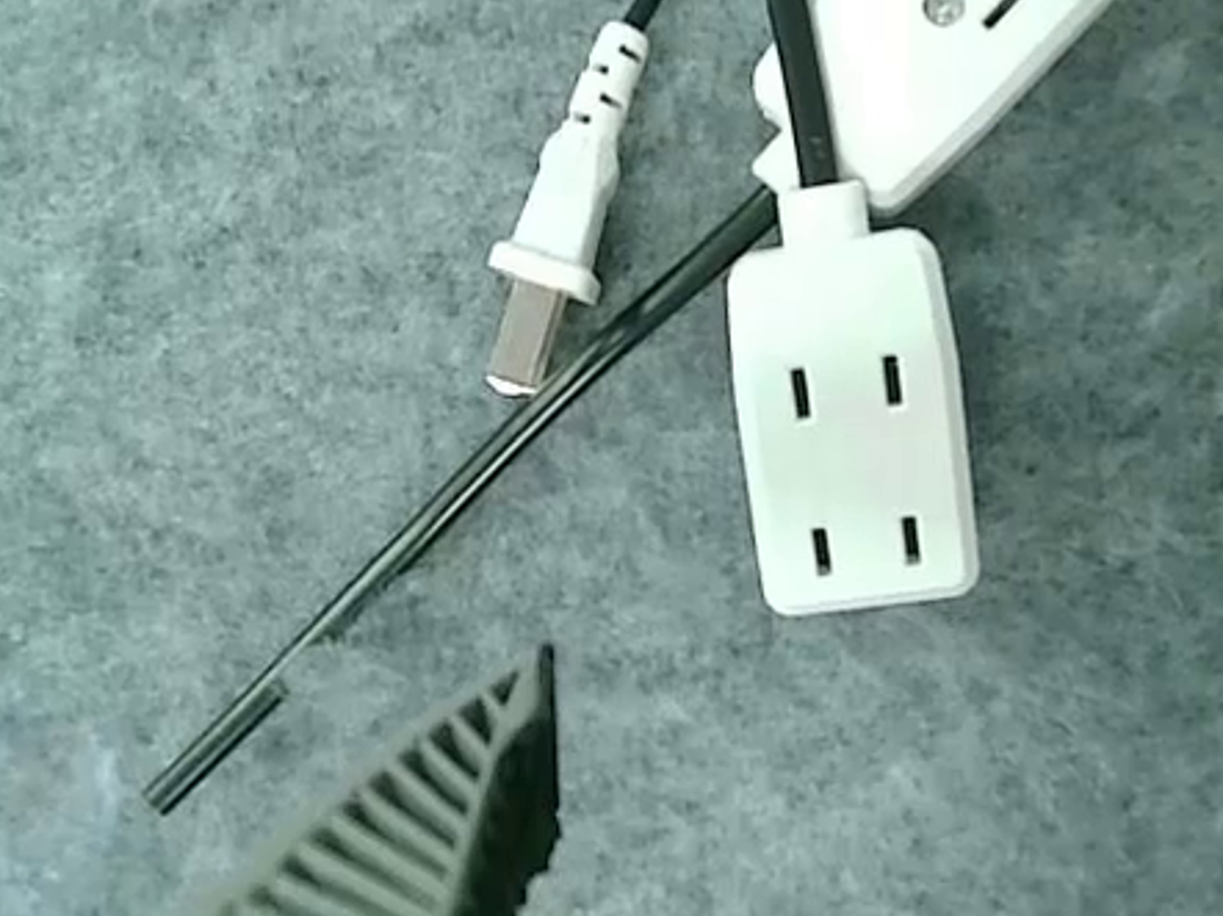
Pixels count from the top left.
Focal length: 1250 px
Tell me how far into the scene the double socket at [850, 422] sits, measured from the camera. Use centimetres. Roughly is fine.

16

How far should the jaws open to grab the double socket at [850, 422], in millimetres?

29

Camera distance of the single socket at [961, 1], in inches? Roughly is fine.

6

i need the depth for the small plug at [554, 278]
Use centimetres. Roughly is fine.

17

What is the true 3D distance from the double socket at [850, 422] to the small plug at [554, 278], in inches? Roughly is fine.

2

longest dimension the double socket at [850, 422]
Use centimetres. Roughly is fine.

6

